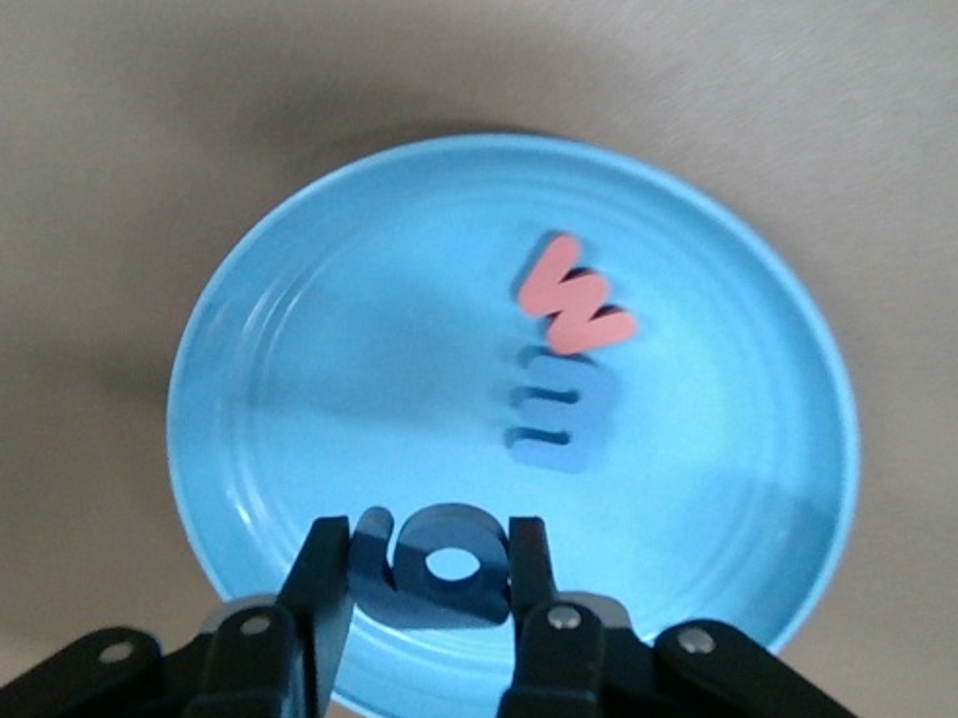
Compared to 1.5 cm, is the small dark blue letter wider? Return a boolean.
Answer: true
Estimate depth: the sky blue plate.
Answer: 23.0 cm
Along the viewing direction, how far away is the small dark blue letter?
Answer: 14.3 cm
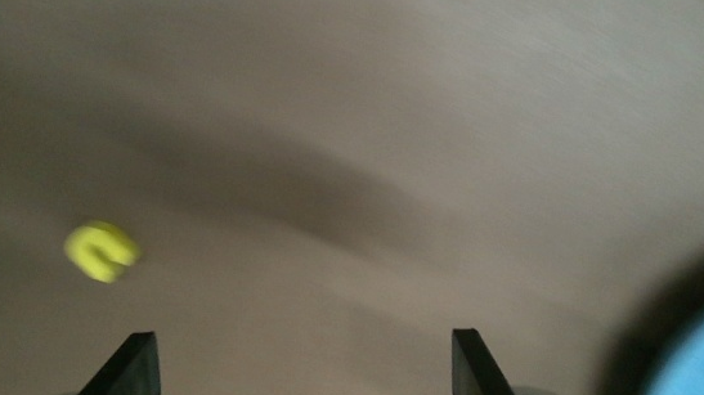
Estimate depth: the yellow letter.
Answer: 23.1 cm
